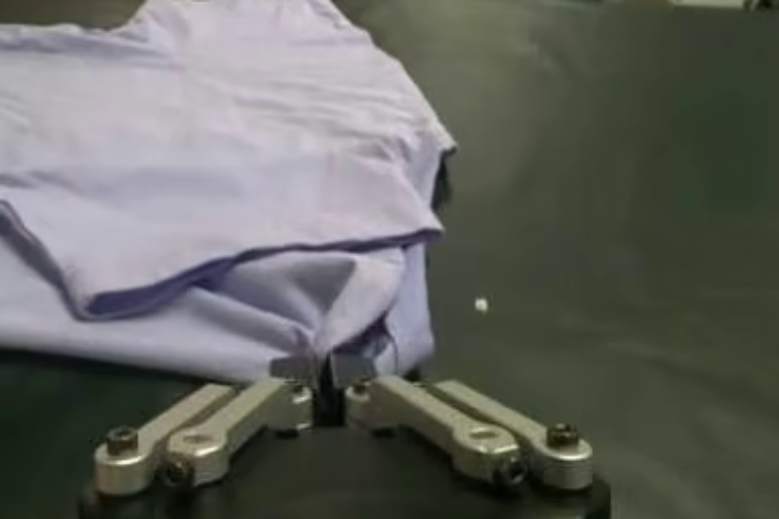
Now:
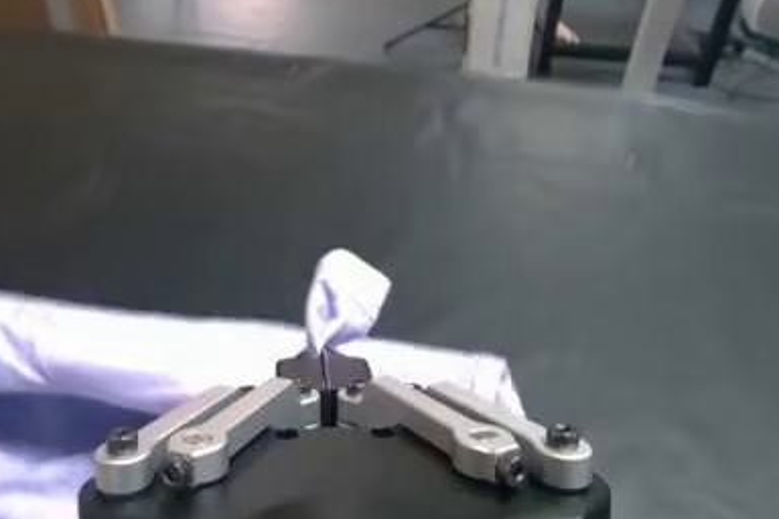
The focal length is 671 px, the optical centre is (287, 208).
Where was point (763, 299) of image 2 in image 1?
[677, 141]
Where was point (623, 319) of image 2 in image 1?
[549, 165]
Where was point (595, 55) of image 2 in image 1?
hidden
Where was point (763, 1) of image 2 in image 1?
out of view
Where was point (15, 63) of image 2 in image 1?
out of view
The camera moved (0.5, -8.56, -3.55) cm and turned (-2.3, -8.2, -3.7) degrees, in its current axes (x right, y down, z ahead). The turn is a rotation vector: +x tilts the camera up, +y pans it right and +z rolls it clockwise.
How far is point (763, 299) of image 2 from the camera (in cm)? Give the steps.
Match in image 1: (677, 141)
Lens distortion: small
Without the rotation = (677, 141) rotated by (2.3, 8.2, 3.7) degrees = (825, 137)
Parallax in y = 137 - 299 = -162 px
Pixels from centre = 137 - 208 = -71 px
Depth = (focal length * move down - pixels from centre * move ahead) / parallax = (671 * (-8.56) - (-71) * (-3.55)) / (-162) = (-5743.76 - 252.05) / (-162) = -5995.81 / (-162) = 37.0 cm
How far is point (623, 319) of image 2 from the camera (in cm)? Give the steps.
Match in image 1: (549, 165)
Lens distortion: small
Without the rotation = (549, 165) rotated by (2.3, 8.2, 3.7) degrees = (671, 155)
Parallax in y = 155 - 319 = -164 px
Pixels from centre = 155 - 208 = -53 px
Depth = (focal length * move down - pixels from centre * move ahead) / parallax = (671 * (-8.56) - (-53) * (-3.55)) / (-164) = (-5743.76 - 188.15) / (-164) = -5931.91 / (-164) = 36.2 cm
